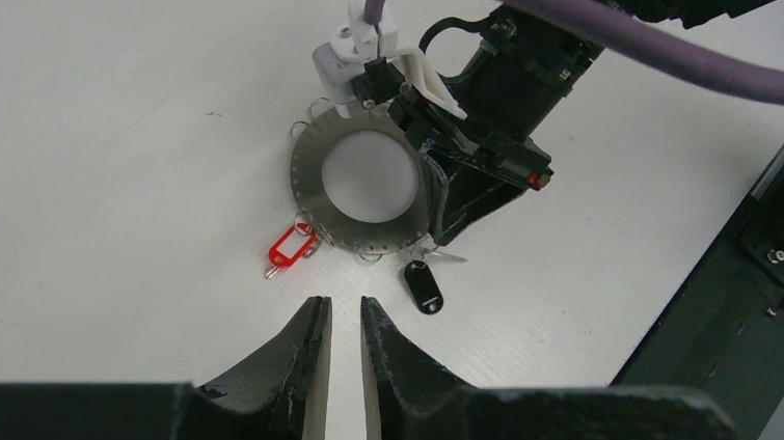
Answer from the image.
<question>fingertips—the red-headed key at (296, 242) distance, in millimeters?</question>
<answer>229</answer>
